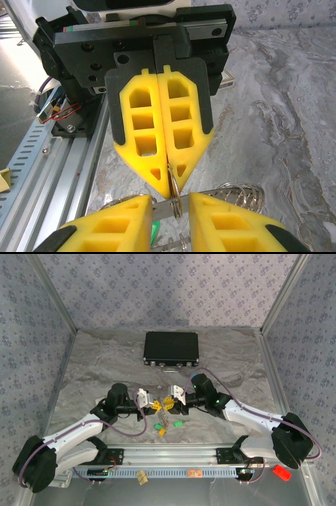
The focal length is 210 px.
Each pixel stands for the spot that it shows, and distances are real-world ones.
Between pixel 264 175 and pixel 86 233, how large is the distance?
0.27 m

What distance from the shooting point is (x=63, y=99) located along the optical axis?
1.354 feet

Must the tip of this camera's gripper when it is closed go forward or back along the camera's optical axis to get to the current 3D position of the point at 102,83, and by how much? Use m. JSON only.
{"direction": "forward", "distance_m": 0.043}

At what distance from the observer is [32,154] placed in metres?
0.32

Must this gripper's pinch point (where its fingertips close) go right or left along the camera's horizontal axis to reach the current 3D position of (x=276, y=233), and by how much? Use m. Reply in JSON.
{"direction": "right", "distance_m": 0.030}

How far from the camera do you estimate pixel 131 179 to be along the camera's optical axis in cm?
28.6

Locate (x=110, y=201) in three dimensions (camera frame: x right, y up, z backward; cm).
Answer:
(-7.5, -9.7, -26.4)

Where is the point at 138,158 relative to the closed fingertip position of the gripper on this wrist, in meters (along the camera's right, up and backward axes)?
(-0.016, 0.020, -0.006)

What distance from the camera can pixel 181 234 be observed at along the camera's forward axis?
0.24 metres

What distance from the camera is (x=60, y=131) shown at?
1.127ft

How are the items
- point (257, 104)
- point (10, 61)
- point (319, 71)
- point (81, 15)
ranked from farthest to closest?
point (10, 61), point (319, 71), point (257, 104), point (81, 15)

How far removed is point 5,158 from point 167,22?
343 millimetres

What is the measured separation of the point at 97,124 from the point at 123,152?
0.917 ft

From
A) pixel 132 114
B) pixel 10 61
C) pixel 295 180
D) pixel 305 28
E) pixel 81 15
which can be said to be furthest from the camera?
pixel 305 28

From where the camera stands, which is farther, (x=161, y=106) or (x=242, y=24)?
(x=242, y=24)

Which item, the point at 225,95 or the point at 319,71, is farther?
the point at 319,71

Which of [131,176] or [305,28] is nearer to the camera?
[131,176]

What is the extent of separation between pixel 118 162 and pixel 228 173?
0.16 m

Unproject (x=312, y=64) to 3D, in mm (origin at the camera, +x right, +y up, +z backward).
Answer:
(320, 138, -453)

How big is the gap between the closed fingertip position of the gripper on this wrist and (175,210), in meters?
0.01

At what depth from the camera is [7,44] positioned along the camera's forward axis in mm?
581

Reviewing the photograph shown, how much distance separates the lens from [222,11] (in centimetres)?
11.9

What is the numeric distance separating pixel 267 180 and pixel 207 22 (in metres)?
0.23

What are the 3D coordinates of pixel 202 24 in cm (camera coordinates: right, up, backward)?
(2.0, 6.0, -11.9)

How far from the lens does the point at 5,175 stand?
0.28m

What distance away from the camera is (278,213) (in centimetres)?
24.6

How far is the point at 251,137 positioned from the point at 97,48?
0.28 metres
